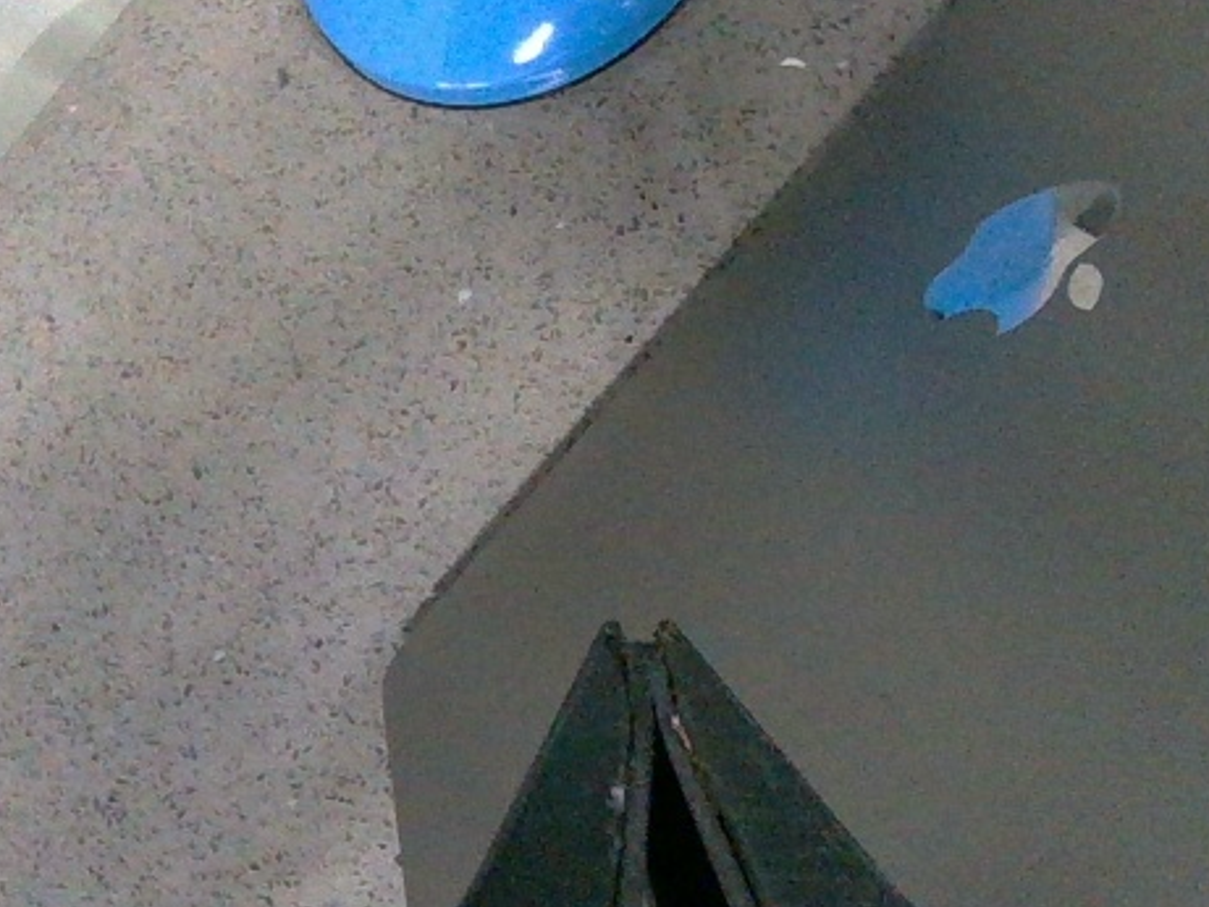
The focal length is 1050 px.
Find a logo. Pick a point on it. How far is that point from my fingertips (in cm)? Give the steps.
Where the fingertips would meet: at (620, 661), depth: about 10.2 cm
Logo: at (1021, 268), depth: about 23.7 cm
Ahead = object depth - fingertip depth = 23.7 - 10.2 = 13.5 cm
Right of the fingertips: about 10.3 cm
Down from the fingertips: about -6.1 cm
Straight-line distance = sqrt(ahead^2 + right^2 + down^2) = sqrt(13.5^2 + 10.3^2 + (-6.1)^2) = 18.0 cm
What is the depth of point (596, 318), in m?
0.28
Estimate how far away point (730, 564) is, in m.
0.25
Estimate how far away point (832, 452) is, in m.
0.24
